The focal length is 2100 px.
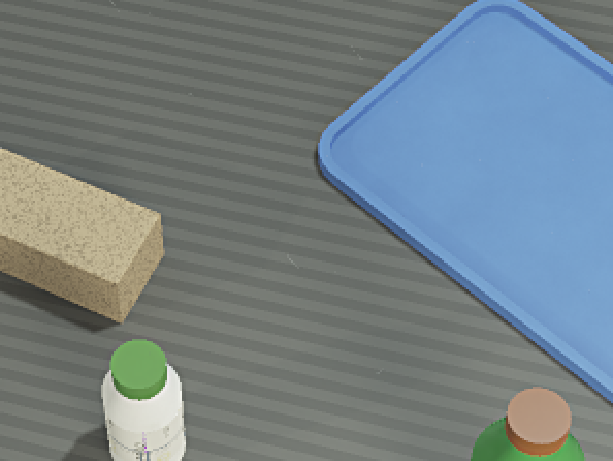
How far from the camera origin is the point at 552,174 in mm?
1300

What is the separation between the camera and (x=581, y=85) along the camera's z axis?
4.384 ft

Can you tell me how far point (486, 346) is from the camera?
4.063 feet

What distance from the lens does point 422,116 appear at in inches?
52.07

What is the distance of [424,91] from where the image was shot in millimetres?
1333

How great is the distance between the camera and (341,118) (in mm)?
1312

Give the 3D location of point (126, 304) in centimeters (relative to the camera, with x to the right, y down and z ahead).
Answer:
(-10.6, 4.4, 123.7)

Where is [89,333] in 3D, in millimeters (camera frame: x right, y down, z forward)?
(-128, 61, 1239)

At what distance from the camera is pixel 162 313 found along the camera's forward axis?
1.247 meters

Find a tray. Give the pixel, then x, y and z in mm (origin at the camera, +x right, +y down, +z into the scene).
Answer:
[578,205], at (162, -15, 1288)

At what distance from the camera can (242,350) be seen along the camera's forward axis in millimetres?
1234
